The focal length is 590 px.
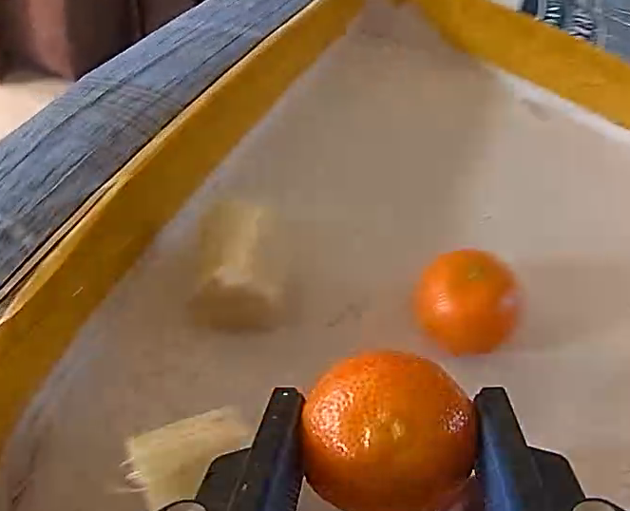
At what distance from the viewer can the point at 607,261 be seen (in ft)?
0.749

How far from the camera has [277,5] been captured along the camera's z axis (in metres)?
0.310

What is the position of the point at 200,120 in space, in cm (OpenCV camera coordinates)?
(-4.1, -4.7, 19.7)

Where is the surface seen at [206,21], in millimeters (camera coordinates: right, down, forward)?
(-61, -126, 296)

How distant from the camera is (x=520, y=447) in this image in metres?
0.093

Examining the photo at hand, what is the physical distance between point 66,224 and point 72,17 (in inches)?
49.89

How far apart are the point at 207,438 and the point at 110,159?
130 mm

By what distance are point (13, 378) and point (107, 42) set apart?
1.425 m

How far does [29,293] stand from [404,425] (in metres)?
0.101

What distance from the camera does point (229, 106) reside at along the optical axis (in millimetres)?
213

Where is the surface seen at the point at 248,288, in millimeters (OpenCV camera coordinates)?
(-19, 10, 170)

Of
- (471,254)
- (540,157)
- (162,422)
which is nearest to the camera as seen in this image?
(162,422)

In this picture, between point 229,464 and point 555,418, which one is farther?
point 555,418

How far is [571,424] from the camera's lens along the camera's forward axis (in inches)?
7.07

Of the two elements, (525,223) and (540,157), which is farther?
(540,157)

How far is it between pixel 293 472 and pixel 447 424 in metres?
0.030

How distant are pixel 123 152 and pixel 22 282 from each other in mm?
67

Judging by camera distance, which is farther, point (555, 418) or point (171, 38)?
point (171, 38)

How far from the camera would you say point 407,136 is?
25.8 cm

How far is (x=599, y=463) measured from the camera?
171 millimetres

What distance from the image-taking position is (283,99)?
9.95 inches

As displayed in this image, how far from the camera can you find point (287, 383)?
18.0 cm

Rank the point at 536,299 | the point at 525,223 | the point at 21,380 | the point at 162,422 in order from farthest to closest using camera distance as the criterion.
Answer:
1. the point at 525,223
2. the point at 536,299
3. the point at 162,422
4. the point at 21,380
